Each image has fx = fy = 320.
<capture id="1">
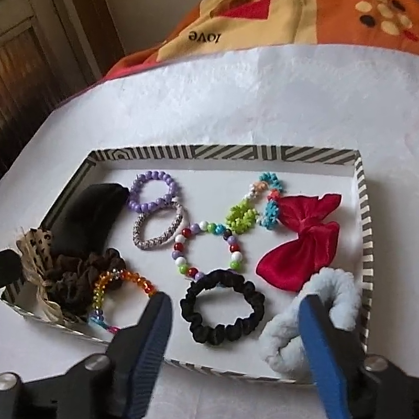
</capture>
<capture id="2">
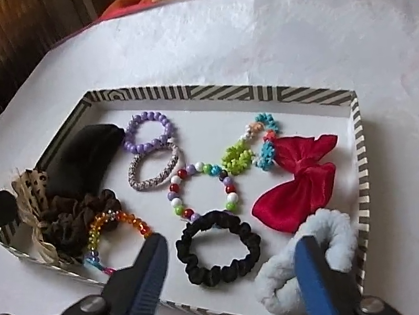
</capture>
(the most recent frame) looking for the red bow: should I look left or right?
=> right
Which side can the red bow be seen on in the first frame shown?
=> right
